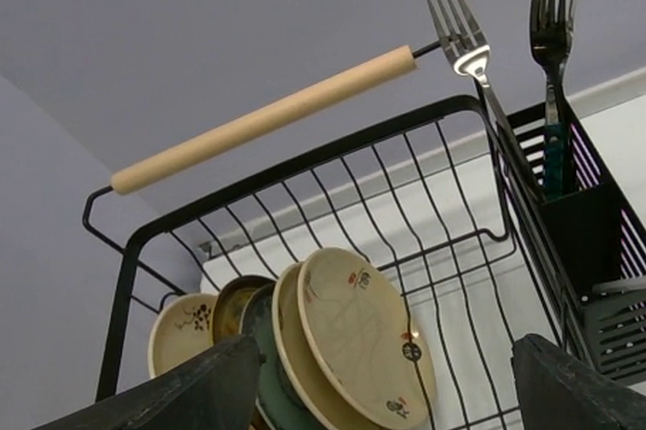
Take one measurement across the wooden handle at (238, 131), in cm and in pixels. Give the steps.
Actual size ≈ 24.6 cm
Endpoints: (112, 186), (413, 55)
Size in the image = √((413 - 112)² + (186 - 55)²) = 328 px
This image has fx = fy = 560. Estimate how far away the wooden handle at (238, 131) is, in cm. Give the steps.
Distance = focal length · actual size / size in the image = 560 · 24.6 / 328 = 42.0 cm
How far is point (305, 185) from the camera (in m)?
0.631
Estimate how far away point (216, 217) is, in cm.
64.7
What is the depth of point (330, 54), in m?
0.520
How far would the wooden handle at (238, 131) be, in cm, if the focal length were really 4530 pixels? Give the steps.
Distance = focal length · actual size / size in the image = 4530 · 24.6 / 328 = 339.8 cm
